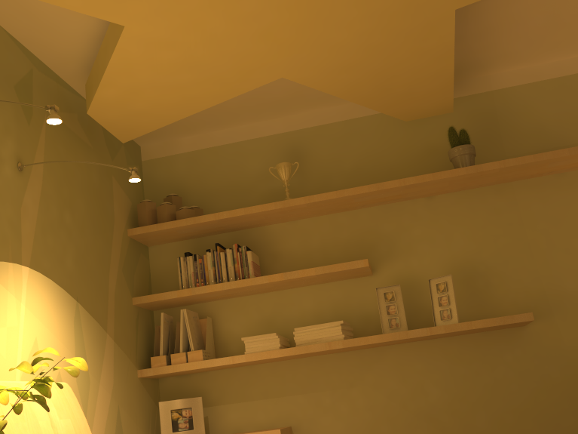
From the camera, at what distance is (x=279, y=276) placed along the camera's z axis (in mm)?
3590

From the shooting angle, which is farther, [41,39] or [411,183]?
[411,183]

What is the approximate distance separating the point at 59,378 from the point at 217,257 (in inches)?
46.9

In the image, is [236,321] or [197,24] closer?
[197,24]

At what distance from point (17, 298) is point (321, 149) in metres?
2.04

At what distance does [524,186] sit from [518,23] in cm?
89

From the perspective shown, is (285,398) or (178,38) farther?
(285,398)

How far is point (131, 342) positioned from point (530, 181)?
2.38 metres

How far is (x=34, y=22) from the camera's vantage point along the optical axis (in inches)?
113

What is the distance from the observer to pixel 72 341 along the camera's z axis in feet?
9.79

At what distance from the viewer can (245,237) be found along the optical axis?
4.00 metres

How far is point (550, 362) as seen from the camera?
350 centimetres

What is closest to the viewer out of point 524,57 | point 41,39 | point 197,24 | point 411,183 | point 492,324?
point 197,24

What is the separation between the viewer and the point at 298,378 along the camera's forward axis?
3733 millimetres

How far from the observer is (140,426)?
352cm

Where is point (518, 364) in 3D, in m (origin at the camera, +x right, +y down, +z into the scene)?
(1.22, 0.78, 3.53)

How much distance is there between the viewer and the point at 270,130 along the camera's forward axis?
4.14m

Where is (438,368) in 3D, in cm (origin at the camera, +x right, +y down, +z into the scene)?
(81, 82, 360)

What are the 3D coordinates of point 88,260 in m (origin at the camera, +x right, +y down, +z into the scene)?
(-0.99, 0.21, 3.28)

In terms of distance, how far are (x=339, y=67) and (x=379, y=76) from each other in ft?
0.81

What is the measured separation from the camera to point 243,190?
4.08 m

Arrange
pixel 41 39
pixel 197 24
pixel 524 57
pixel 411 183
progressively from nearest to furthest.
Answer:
1. pixel 197 24
2. pixel 41 39
3. pixel 411 183
4. pixel 524 57

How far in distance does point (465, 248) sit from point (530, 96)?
97 centimetres
